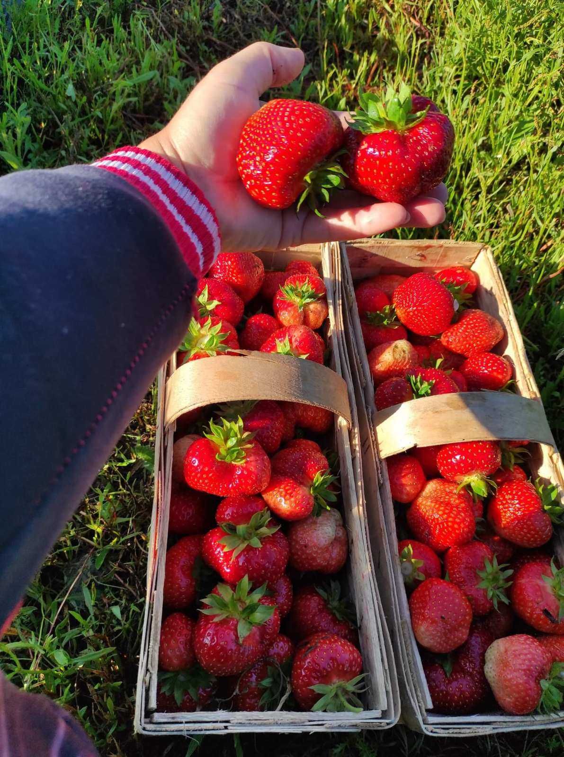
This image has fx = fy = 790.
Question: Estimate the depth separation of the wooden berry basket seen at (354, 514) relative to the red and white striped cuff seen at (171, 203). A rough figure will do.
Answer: 13 centimetres

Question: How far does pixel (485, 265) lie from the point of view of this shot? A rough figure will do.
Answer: 76 centimetres

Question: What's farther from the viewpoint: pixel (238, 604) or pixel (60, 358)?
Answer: Pixel (238, 604)

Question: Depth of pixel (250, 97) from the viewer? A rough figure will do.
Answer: 60 centimetres

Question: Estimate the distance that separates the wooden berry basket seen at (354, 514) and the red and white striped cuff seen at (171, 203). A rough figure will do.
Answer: 26 centimetres

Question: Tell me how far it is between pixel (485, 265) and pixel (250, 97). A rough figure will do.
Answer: 29 centimetres

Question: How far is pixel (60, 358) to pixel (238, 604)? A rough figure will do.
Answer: 26 centimetres

